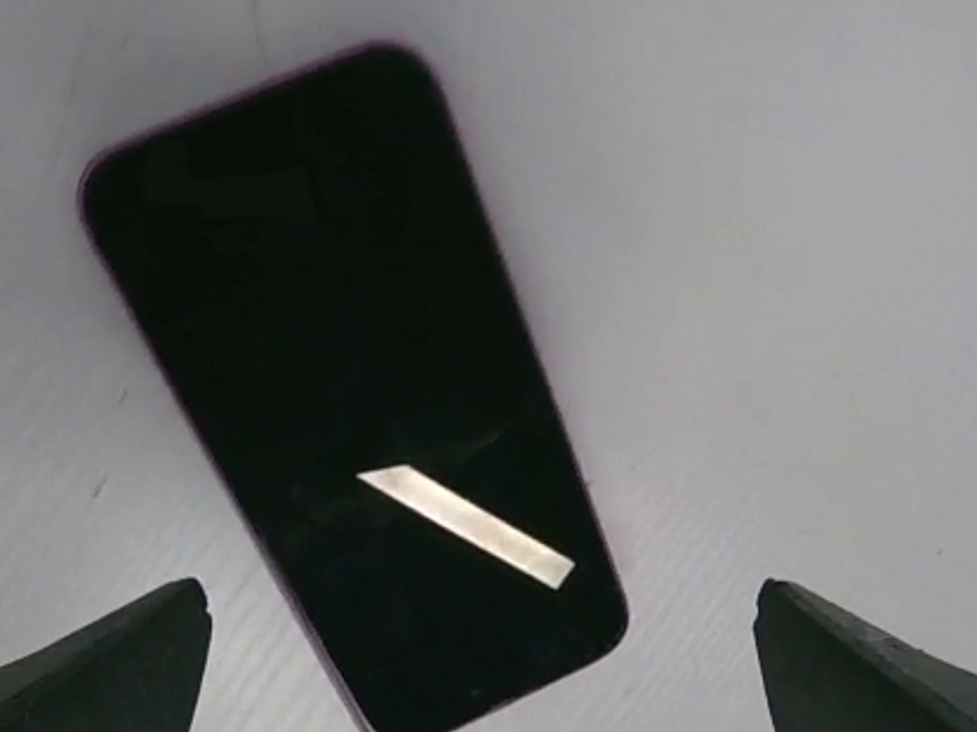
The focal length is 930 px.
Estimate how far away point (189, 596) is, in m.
0.14
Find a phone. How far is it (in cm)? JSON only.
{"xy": [356, 375], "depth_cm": 18.5}
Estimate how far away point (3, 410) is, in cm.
17.9
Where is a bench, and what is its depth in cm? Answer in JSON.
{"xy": [956, 224], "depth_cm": 21.7}
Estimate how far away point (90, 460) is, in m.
0.19
